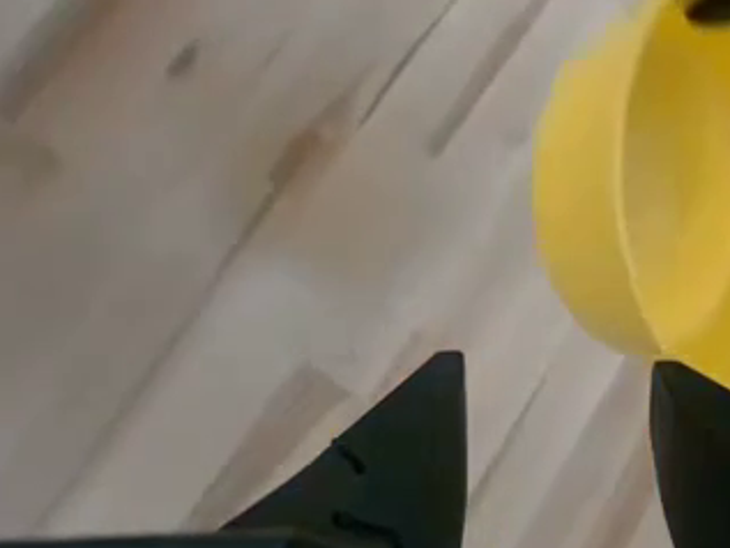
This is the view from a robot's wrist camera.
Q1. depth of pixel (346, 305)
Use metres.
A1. approximately 0.434 metres

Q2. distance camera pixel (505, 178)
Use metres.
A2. approximately 0.469 metres

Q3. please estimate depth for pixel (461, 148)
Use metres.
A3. approximately 0.459 metres

